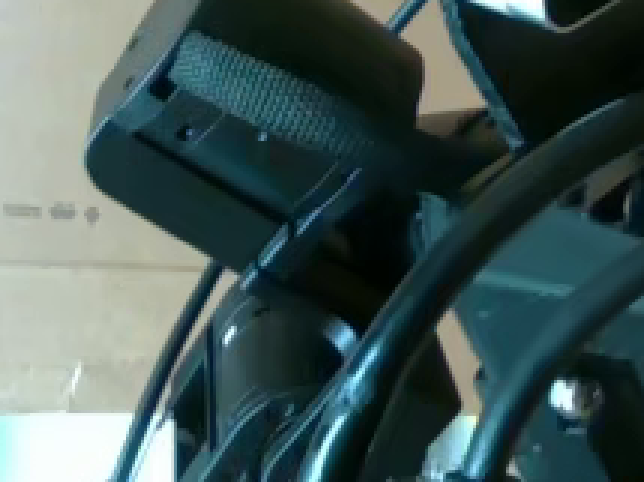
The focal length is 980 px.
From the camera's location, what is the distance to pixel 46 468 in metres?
3.880

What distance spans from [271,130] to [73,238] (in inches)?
29.36

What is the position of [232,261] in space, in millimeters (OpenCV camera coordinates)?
(-21, 5, 252)

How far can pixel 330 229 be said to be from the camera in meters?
0.242

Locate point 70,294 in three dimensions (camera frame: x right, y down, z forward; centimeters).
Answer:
(-22.4, 4.7, 95.2)

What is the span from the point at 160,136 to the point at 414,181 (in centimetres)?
5.8

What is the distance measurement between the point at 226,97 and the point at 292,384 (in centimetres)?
8.2

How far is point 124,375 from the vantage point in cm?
98.5

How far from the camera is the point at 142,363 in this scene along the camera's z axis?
3.226ft

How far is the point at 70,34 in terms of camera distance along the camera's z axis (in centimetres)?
88.7

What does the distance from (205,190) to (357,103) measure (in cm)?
4.2

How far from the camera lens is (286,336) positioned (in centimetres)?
26.3

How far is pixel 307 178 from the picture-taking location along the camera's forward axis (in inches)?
9.09

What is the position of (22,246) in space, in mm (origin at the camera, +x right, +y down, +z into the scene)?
(-261, 3, 932)

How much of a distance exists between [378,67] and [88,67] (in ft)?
2.341

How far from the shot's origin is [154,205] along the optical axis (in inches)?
9.51

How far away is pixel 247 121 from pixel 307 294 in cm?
5.6

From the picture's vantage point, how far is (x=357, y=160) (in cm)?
22.5
